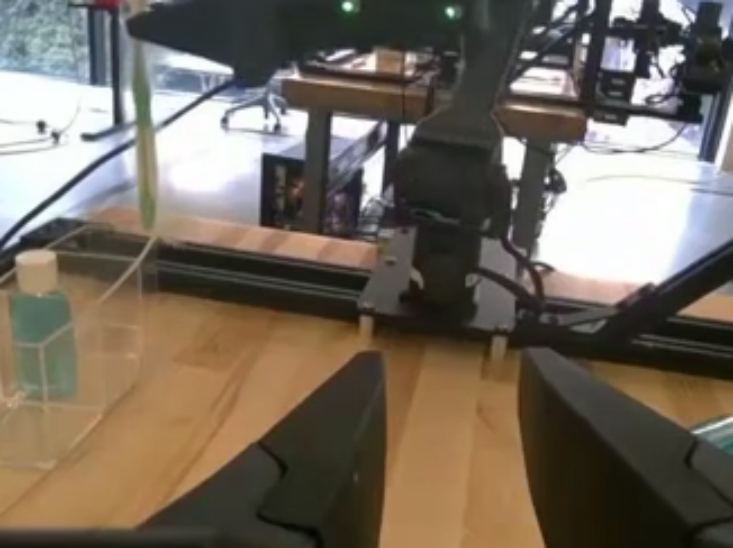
Query: left or right of the jaws: the small blue bottle located at [41, 320]
Reply in plain English.
Result: Relative to the gripper, the small blue bottle located at [41, 320] is on the left.
Query: Would a 22cm advance of the TCP along its approach vector fall short of the small blue bottle located at [41, 320]? Answer yes or no.
Result: yes
